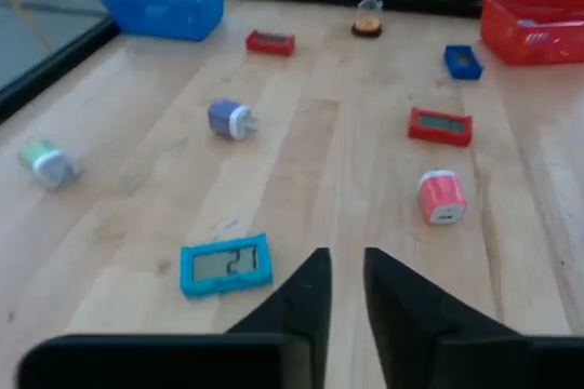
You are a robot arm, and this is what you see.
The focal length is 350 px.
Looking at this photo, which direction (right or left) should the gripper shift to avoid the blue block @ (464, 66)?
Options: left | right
left
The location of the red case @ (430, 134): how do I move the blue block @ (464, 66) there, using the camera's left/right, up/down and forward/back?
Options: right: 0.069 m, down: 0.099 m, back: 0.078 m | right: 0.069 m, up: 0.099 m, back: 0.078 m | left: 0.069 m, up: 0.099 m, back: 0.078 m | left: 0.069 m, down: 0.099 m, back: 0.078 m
left: 0.069 m, down: 0.099 m, back: 0.078 m
